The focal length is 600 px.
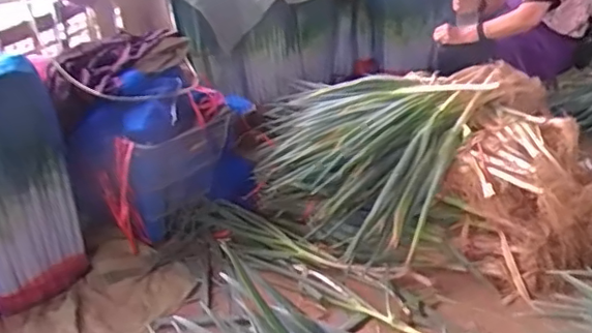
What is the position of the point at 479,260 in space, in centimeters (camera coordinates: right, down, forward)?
(49.8, 25.4, 164.1)

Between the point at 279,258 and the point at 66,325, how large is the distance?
0.55 metres

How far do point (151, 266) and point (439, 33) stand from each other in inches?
48.43

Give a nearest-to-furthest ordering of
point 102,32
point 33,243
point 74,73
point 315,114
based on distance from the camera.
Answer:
1. point 33,243
2. point 74,73
3. point 102,32
4. point 315,114

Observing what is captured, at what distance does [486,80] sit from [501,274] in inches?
21.94

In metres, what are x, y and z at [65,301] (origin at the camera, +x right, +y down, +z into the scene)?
(-0.511, 0.300, 1.343)

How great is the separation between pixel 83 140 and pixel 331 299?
71.1 centimetres

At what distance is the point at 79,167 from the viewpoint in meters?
1.43

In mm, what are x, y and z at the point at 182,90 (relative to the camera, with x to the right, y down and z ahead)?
(-292, -196, 1557)

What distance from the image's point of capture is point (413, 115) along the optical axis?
5.643 ft

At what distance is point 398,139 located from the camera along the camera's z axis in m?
1.69

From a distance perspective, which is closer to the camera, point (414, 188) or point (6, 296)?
point (6, 296)

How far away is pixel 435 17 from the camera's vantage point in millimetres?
2408

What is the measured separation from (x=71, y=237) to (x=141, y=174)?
0.709 feet

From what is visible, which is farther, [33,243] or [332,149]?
[332,149]

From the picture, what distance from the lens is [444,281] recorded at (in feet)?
5.16

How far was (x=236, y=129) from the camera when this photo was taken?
5.655ft

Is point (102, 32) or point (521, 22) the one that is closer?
point (102, 32)

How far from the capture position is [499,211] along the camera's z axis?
63.91 inches

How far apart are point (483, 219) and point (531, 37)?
0.75 m

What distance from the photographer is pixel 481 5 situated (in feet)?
7.09

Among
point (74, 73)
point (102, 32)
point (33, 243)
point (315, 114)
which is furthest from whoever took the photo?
point (315, 114)

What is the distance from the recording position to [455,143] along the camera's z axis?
5.464 feet
